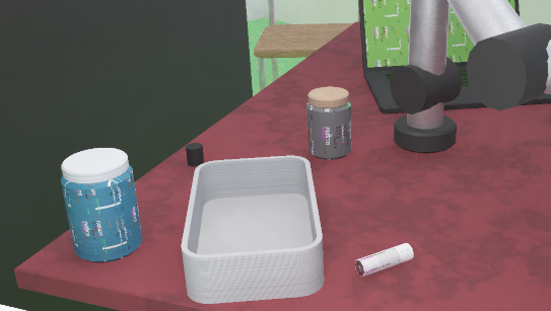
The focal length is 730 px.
Check whether the battery located at (384, 259) lies at a greater depth than the jar located at (329, 123). Return JSON.
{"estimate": false}
Need depth of the cap located at (195, 154) from the camera. Report lengths in inches. A rough figure will do. Return JSON.
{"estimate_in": 46}
Which is the closer of the two, pixel (191, 154) or the bin located at (253, 222)? Return JSON.
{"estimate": "bin located at (253, 222)"}
I want to know how far pixel (199, 287) is from the camera. Report lengths in inches. A rough figure will do. Return JSON.
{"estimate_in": 32}
Say the depth of pixel (476, 13). Report lengths in inches. A rough figure will do. Return JSON.
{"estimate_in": 33}
Camera-to-pixel (274, 206) range (inches)? A rough figure will do. Return JSON.
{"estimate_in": 40}
